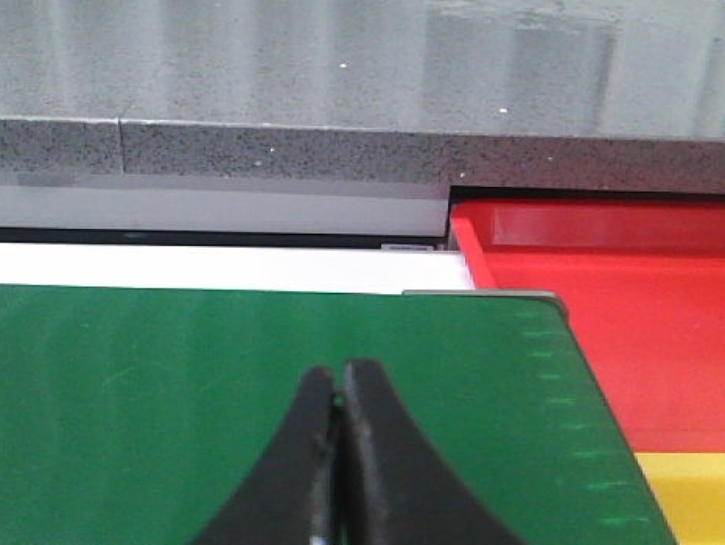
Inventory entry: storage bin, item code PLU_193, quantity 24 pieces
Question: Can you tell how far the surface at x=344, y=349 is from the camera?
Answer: 32.3 centimeters

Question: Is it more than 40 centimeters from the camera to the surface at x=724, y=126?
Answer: yep

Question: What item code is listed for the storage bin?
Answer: The item code listed is PLU_193.

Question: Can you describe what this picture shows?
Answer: Two dark gripper fingers point over a flat green surface, with a red tray-like object and a bit of yellow to the right and a grey stone-like slab behind.

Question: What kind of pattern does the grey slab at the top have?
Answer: Fine speckles

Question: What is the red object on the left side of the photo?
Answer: The red object is on the right side, not the left, and it looks like a tray.

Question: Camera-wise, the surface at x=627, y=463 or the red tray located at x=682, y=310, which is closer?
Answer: the surface at x=627, y=463

